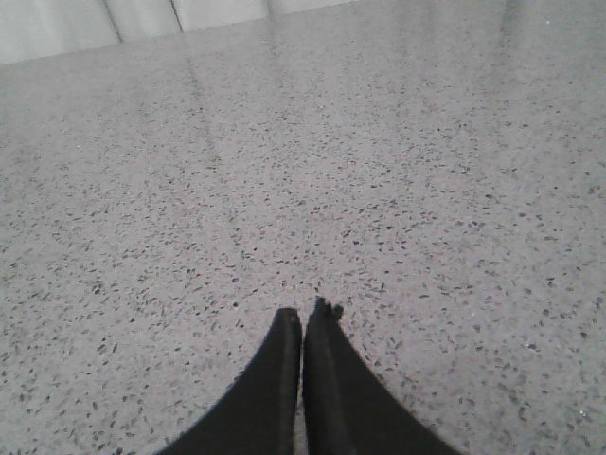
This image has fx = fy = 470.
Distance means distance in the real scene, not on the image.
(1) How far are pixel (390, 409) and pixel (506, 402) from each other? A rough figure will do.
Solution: 0.08 m.
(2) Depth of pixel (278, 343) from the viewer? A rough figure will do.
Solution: 0.09 m.
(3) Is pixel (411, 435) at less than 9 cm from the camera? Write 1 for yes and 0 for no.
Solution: 1
